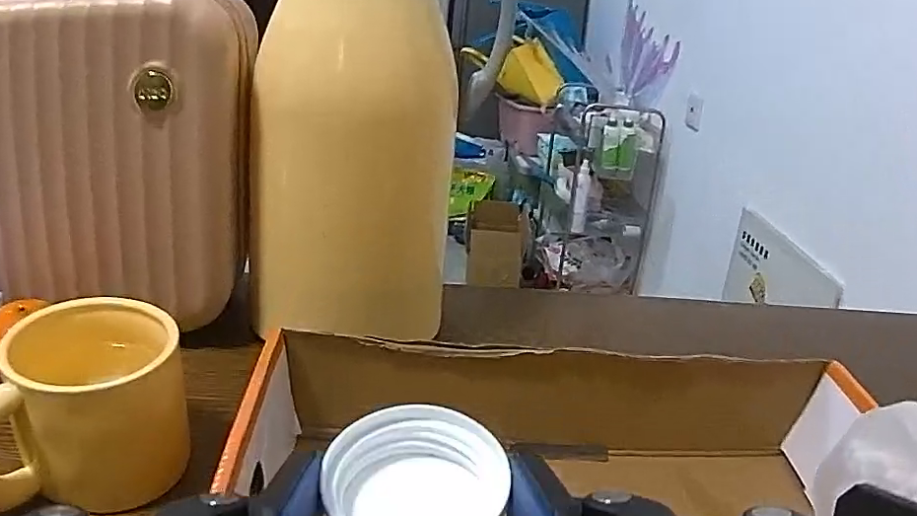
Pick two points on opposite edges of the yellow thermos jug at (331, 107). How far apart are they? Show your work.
Real span ≈ 13.1 cm
Endpoints: (252, 97), (454, 125)
Span in the image = √((454 − 252)² + (125 − 97)²) = 204 px
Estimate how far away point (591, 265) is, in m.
2.219
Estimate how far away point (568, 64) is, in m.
2.423
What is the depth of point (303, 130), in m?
0.441
